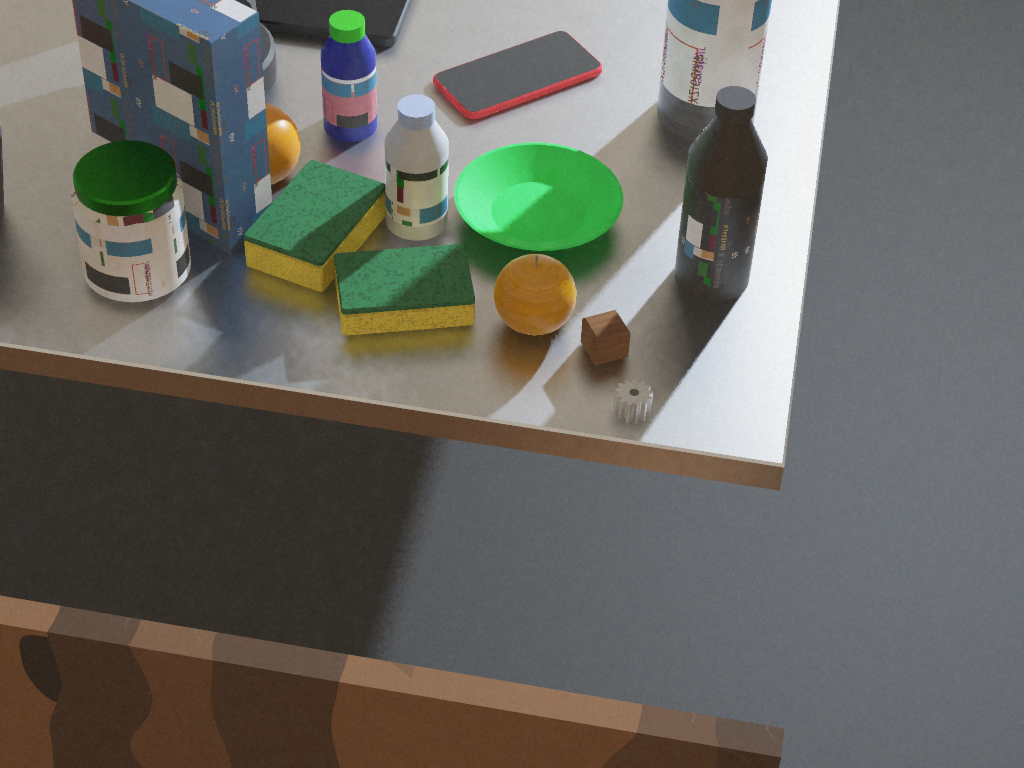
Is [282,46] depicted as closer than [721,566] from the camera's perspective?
Yes

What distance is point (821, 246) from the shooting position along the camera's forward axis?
2.987m

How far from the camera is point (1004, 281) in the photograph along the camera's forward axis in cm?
294.3

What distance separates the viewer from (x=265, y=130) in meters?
1.585

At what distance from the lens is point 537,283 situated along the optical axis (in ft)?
5.010

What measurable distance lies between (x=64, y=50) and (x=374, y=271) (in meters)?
0.445

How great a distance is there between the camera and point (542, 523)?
2.579m

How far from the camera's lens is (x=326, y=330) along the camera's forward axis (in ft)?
5.134

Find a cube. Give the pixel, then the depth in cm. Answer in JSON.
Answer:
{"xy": [605, 337], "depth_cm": 152.8}

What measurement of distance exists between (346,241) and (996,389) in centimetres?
143.7

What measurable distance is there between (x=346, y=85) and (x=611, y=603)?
99.3cm

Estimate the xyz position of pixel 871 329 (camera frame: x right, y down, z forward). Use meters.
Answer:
(0.519, -0.079, 2.860)

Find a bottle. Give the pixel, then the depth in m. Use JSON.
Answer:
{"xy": [416, 171], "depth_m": 1.593}

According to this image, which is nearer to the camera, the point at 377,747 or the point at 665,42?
the point at 377,747

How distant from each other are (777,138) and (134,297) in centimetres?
58.6

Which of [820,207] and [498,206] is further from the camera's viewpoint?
[820,207]

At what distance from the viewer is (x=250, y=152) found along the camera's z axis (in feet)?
5.191

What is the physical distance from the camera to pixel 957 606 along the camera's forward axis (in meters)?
2.502

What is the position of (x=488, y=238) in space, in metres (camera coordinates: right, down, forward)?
(-0.020, -0.121, 1.649)
